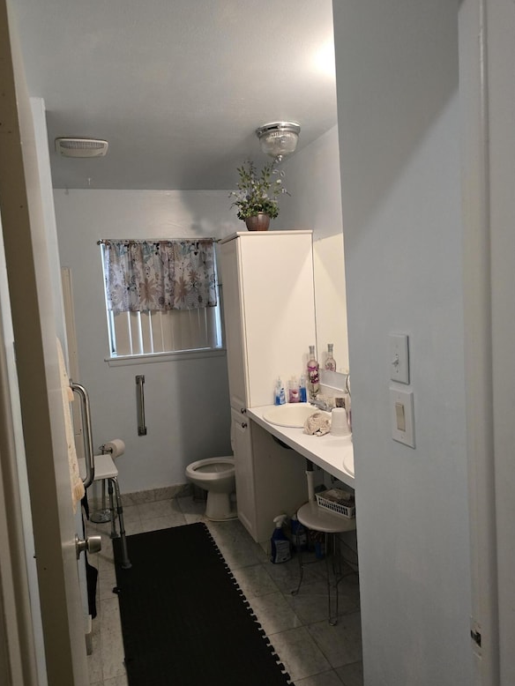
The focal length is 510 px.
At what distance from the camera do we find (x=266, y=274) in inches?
121

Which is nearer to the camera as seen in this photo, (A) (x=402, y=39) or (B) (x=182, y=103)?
(A) (x=402, y=39)

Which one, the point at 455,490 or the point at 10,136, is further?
the point at 455,490

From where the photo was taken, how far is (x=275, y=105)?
238 cm

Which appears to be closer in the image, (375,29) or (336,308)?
(375,29)

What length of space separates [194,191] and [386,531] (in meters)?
3.21

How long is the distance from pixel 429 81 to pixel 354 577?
254cm

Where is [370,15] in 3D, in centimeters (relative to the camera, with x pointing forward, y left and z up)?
(120, -26, 76)

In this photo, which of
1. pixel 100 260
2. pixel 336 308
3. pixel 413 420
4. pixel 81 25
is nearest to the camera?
pixel 413 420

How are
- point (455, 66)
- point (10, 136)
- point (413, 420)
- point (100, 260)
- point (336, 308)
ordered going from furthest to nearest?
point (100, 260) > point (336, 308) > point (413, 420) > point (455, 66) > point (10, 136)

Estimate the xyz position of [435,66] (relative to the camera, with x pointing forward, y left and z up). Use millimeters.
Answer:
(1013, -348, 542)

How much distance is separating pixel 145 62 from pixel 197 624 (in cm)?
243

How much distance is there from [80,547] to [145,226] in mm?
3124

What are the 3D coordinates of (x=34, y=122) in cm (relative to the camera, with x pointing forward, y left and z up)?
(212, 92, 91)

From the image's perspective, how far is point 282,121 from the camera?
2602 millimetres

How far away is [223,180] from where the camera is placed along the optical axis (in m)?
3.76

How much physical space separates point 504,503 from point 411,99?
82cm

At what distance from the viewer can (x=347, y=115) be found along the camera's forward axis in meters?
1.34

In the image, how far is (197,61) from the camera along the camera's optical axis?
188 centimetres

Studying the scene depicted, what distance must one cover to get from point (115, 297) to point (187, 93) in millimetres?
1916

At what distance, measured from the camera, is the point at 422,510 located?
117 centimetres

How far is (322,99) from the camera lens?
234 centimetres

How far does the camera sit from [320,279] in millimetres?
3134
